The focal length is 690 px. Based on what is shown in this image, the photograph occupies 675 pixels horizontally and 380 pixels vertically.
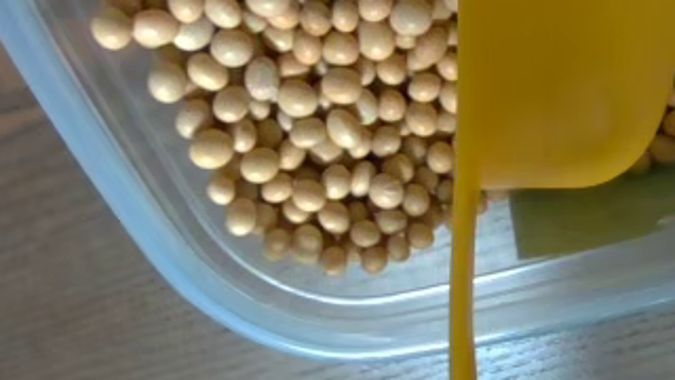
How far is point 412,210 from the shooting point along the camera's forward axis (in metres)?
0.14

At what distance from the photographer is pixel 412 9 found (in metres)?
0.12

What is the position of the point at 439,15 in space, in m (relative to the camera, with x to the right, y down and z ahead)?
(0.019, -0.031, 0.125)

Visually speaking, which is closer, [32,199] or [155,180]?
[155,180]

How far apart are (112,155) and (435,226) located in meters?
0.06

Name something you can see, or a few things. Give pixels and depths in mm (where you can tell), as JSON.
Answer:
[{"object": "yellow scoop", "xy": [564, 53], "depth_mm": 100}, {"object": "clear tub", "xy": [311, 313]}]

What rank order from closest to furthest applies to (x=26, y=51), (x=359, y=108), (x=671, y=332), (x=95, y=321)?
(x=26, y=51) < (x=359, y=108) < (x=671, y=332) < (x=95, y=321)

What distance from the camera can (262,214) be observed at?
0.14 meters

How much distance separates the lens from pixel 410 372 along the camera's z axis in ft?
0.75

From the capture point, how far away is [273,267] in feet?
0.45

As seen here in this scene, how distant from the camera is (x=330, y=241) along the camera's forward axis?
0.468 feet

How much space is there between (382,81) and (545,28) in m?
0.04

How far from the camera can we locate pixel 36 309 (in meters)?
0.24

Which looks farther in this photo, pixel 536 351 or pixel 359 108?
pixel 536 351

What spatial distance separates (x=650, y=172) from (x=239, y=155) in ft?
0.27

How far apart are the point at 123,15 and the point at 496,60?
2.39 inches

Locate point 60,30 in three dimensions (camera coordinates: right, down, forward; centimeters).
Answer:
(-4.2, -2.4, 11.6)

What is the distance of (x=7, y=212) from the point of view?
0.726 feet
